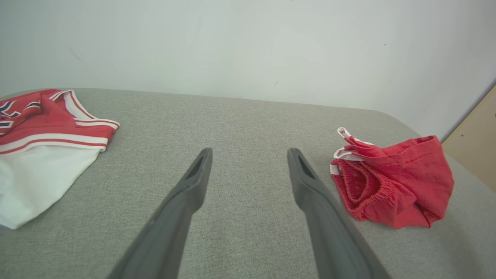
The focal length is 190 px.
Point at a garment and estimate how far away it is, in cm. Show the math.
Location: (395, 182)
Edges: (387, 224), (394, 145)
Size in the image = sqrt((394 - 387)^2 + (224 - 145)^2) = 79 px
Physical size: about 10.0 cm
Depth = focal length * physical size / size in the image = 190 * 10.0 / 79 = 24.1 cm
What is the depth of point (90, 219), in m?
0.177
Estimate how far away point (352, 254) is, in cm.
5.3
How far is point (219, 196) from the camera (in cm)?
22.3
